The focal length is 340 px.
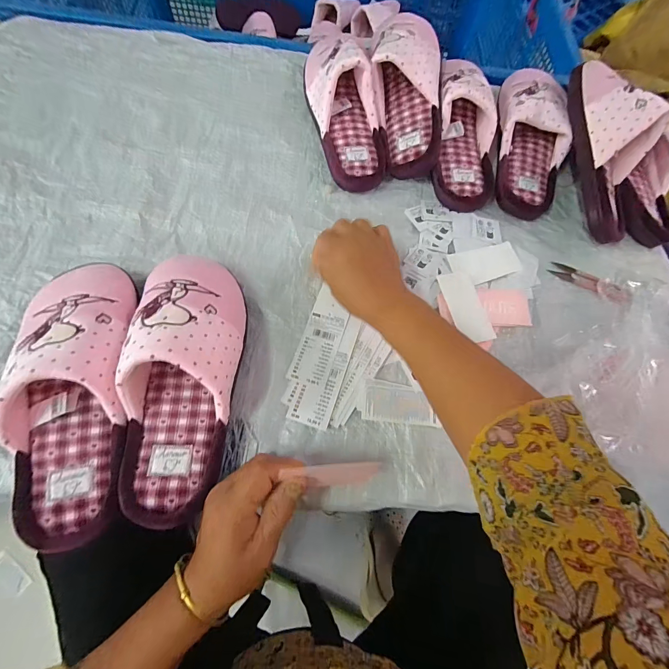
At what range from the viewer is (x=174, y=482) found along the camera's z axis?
0.984 feet

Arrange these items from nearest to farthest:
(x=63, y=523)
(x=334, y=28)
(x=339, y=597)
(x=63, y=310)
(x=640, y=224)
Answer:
1. (x=63, y=523)
2. (x=63, y=310)
3. (x=640, y=224)
4. (x=339, y=597)
5. (x=334, y=28)

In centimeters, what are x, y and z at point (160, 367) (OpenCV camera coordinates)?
(-17.3, 3.3, 33.7)

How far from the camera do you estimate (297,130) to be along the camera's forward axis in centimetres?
50.4

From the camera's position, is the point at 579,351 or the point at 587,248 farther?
the point at 587,248

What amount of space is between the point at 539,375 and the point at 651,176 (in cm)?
39.7

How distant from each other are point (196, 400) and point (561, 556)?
305 mm

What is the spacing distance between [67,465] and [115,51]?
1.907 ft

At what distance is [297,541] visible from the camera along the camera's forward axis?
0.77m

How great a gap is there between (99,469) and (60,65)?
1.874 ft

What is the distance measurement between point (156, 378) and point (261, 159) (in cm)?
33.6

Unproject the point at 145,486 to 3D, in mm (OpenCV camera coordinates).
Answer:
(-164, 132, 296)

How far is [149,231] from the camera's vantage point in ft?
1.39

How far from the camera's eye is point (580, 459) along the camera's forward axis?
0.23 m

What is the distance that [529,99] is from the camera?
47.1cm

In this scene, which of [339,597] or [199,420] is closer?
[199,420]

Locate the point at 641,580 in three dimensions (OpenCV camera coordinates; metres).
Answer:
(0.159, 0.128, 0.176)

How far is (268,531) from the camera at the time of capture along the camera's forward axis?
269mm

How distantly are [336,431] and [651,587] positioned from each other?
0.805 feet

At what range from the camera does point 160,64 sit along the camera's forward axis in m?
0.51

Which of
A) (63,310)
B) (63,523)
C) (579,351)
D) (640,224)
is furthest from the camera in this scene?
(640,224)

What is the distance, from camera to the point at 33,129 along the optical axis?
1.485ft

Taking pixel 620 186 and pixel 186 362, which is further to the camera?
pixel 620 186
